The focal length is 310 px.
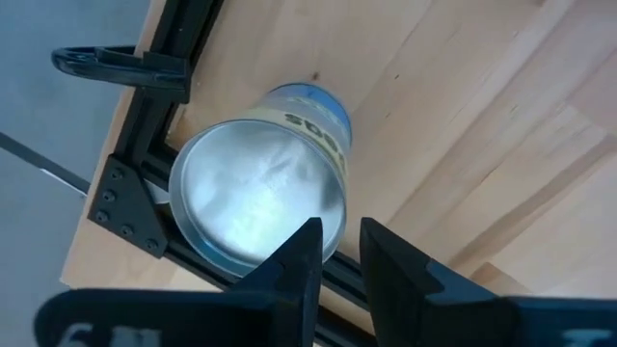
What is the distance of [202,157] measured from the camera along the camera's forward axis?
11.6cm

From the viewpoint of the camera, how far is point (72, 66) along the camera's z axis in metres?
0.17

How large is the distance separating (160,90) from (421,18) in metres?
0.15

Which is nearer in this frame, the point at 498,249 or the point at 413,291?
the point at 413,291

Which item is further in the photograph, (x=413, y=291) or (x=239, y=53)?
(x=239, y=53)

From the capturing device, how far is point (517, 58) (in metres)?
0.17

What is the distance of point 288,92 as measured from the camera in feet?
0.56

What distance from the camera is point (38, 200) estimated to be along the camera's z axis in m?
1.24

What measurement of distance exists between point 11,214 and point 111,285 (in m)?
1.46

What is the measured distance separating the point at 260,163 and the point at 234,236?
35mm

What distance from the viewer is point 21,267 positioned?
140.2cm

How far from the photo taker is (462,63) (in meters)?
0.17

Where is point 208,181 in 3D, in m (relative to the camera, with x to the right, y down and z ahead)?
(-0.040, 0.002, 0.121)

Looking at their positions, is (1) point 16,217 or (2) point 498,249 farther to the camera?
(1) point 16,217

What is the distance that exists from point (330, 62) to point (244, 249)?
0.388 feet

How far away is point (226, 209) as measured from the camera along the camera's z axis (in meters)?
0.13

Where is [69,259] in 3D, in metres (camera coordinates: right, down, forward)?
(-0.219, 0.075, 0.281)
